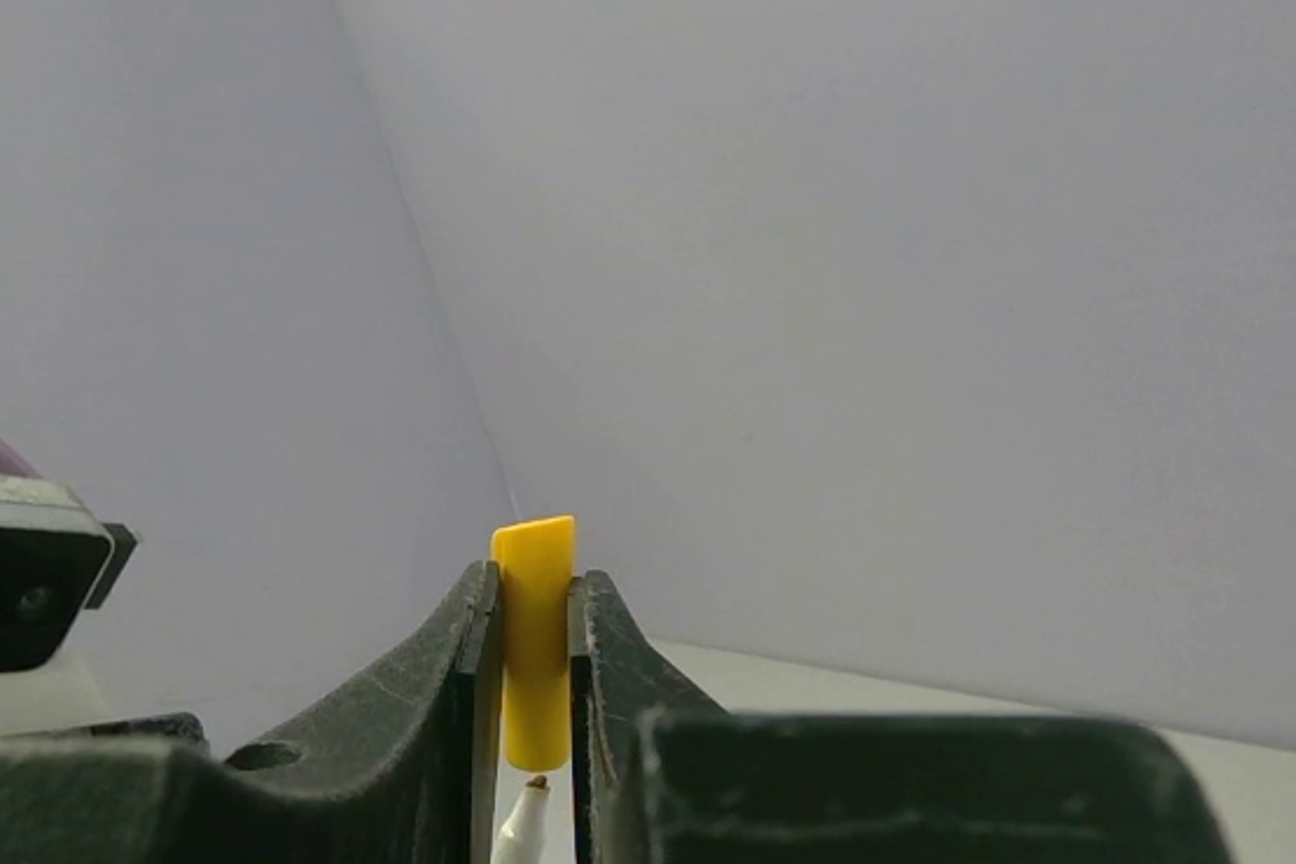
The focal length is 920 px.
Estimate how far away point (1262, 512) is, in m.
0.494
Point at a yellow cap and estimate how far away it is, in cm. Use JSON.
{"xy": [531, 552], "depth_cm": 14.4}
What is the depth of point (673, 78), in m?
0.633
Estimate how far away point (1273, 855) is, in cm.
47.2
